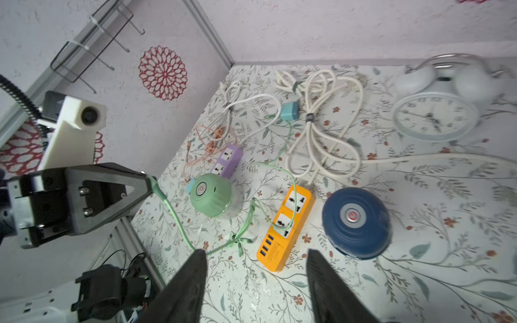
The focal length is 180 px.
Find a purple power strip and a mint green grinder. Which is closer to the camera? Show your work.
Purple power strip: pixel (230, 157), depth: about 51.0 cm
Mint green grinder: pixel (216, 199), depth: about 38.0 cm
Compare the depths: 38.0 < 51.0
Answer: mint green grinder
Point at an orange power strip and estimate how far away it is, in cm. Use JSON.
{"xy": [279, 241], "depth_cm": 34.9}
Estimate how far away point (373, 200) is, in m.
0.237
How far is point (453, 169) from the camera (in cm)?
29.8
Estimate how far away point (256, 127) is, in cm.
55.7
